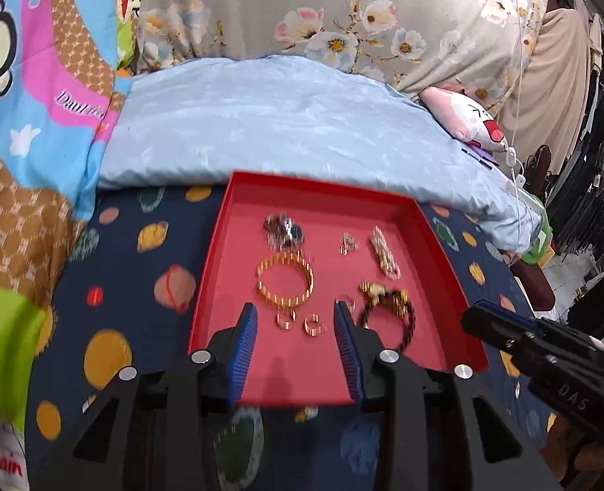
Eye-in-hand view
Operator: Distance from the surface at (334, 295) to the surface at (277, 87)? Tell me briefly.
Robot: Looks like 25.8 in.
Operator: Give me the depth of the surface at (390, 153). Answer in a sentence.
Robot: I'd say 18.2 in.
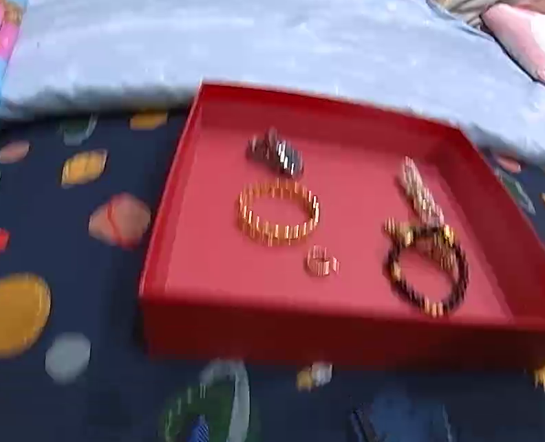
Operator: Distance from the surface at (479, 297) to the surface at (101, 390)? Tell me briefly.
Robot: Looks like 9.6 in.
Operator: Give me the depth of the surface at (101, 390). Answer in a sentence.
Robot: I'd say 6.9 in.
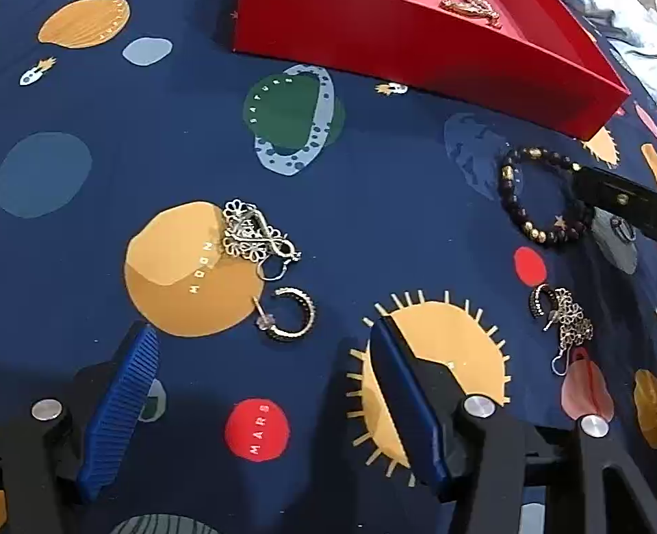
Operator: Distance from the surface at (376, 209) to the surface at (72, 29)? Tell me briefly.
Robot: Looks like 7.1 in.
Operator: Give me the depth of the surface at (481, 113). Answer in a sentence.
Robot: I'd say 8.5 in.
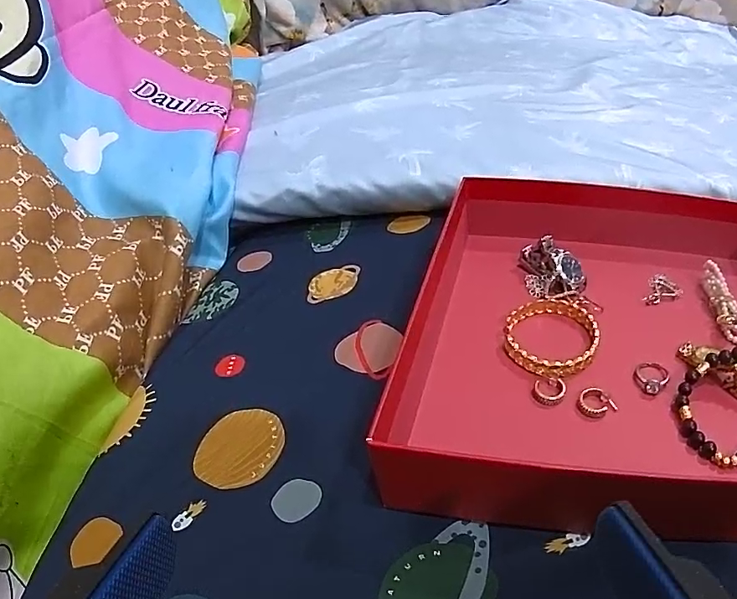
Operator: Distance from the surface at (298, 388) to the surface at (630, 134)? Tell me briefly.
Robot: Looks like 15.4 in.
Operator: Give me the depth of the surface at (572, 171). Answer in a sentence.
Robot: I'd say 15.0 in.
